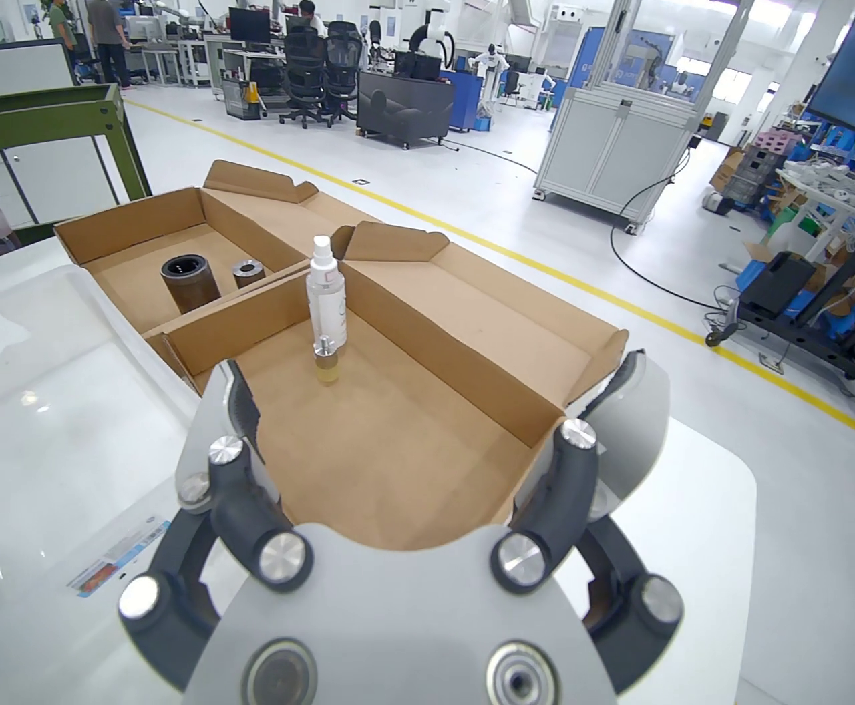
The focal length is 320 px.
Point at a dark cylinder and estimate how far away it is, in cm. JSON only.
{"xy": [189, 284], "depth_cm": 36.5}
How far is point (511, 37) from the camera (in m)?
5.428
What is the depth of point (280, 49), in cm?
328.8
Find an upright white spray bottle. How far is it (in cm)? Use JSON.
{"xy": [326, 293], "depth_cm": 33.3}
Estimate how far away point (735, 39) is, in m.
1.693
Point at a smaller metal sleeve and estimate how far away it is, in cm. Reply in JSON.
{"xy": [248, 273], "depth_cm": 40.6}
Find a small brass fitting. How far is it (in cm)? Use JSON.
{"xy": [327, 366], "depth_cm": 34.8}
